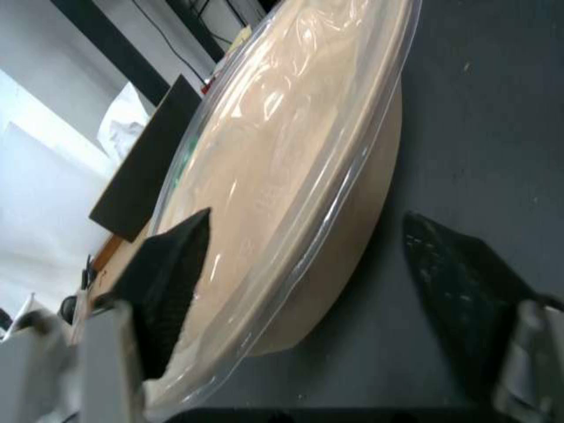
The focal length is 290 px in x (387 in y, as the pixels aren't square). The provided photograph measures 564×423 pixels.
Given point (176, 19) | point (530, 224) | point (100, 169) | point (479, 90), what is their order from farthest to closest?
point (176, 19)
point (100, 169)
point (479, 90)
point (530, 224)

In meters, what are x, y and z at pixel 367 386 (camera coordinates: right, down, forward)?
(0.035, 0.054, 0.117)

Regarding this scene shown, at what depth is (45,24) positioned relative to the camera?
58.0 cm

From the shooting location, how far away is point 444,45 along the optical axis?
16.8 centimetres

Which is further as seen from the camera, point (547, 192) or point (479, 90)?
point (479, 90)

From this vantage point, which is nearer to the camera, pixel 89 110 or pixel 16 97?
pixel 16 97

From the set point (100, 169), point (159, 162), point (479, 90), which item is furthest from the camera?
point (100, 169)

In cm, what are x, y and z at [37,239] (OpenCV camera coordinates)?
(-55.0, 4.7, 63.4)

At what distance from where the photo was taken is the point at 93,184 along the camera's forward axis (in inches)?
21.85

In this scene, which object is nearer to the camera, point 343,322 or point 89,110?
point 343,322

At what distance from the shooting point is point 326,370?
0.13 meters

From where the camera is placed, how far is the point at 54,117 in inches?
20.51

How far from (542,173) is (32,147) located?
0.66 meters

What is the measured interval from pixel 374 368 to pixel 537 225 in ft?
0.23

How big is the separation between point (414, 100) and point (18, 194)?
2.243ft

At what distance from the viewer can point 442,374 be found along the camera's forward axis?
0.10m

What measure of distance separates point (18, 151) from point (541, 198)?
2.226 feet

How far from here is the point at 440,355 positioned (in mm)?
103

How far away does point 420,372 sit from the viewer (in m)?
0.10

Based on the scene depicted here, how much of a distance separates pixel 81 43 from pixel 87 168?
10.13 inches

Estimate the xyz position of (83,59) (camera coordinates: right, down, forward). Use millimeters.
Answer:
(-440, -254, 624)

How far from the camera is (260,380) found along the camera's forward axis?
0.529 feet

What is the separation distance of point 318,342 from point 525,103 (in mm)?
122
